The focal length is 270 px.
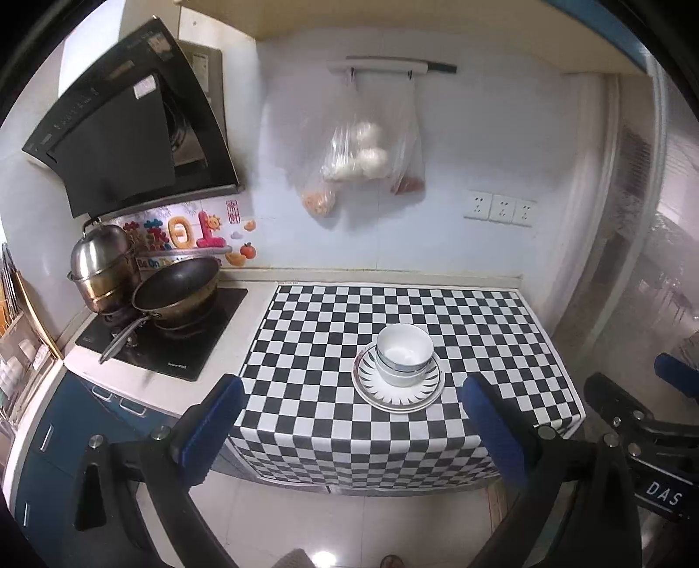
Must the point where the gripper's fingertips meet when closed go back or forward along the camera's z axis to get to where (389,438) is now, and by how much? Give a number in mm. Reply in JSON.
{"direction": "forward", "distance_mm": 369}

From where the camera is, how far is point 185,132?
1.815ft

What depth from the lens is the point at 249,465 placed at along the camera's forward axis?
2.069 ft

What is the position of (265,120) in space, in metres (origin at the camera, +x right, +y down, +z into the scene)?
(-0.252, -0.523, 0.652)

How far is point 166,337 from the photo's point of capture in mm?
728

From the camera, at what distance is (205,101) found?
45.3 cm

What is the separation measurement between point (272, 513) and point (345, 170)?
138.9 cm

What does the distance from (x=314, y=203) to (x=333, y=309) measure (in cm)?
33.2

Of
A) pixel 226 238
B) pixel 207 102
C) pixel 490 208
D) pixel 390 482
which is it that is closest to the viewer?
pixel 207 102

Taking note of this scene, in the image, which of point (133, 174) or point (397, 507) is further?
point (397, 507)

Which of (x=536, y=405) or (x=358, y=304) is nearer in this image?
(x=536, y=405)

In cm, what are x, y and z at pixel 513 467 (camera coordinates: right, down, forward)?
(5.6, 5.9, 6.6)

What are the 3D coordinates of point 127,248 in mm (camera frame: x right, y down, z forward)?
(-839, -177, 746)

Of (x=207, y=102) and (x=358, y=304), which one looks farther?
(x=358, y=304)

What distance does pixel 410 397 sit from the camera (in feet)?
1.797

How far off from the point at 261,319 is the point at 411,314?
463mm

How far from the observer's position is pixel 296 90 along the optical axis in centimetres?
59.3

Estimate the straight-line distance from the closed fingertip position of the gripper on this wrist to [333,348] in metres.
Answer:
0.593

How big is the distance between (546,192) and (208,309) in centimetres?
118.1

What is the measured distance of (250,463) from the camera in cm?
61.8

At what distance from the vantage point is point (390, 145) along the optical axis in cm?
61.8

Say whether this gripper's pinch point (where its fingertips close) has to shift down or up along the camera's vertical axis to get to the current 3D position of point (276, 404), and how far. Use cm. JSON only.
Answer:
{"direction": "down", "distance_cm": 21.5}

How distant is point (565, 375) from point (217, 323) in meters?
1.083

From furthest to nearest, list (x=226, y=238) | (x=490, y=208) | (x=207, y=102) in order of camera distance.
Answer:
(x=226, y=238) → (x=490, y=208) → (x=207, y=102)

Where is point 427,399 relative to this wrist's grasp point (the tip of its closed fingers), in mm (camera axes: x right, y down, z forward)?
(167, 187, 402)

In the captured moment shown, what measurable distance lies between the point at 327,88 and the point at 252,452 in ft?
3.236

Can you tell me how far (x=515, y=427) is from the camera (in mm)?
75
